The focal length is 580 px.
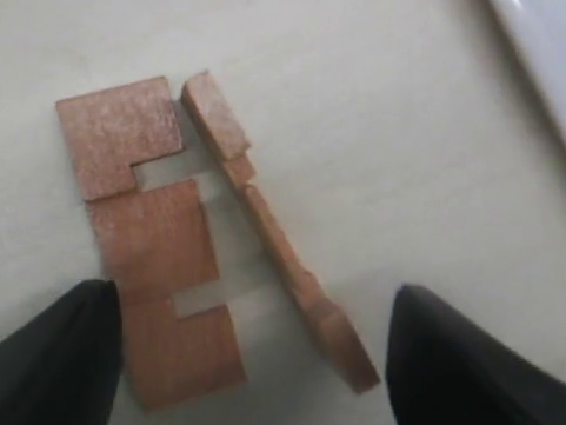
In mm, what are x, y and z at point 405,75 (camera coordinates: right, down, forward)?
(30, -33, 141)

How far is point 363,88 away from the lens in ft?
0.459

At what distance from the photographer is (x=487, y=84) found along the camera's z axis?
0.145 meters

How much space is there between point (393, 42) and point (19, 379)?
0.109m

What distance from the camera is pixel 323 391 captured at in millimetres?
144

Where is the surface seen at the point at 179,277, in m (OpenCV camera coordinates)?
(-0.024, 0.015, 0.135)

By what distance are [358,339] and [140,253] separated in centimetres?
5.4

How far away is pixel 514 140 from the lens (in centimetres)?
14.7

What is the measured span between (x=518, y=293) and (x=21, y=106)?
128 millimetres

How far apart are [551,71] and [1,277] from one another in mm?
137

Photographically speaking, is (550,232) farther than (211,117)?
Yes

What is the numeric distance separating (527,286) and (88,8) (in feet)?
0.412

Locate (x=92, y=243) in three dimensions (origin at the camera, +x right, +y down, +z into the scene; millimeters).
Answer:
(-44, 7, 132)

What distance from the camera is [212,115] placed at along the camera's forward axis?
0.127m

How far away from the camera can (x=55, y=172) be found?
13.0 centimetres

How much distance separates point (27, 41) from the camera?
127mm

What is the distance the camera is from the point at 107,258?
0.435 feet

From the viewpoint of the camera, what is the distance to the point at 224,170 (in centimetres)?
13.2

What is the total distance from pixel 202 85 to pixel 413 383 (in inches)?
2.95
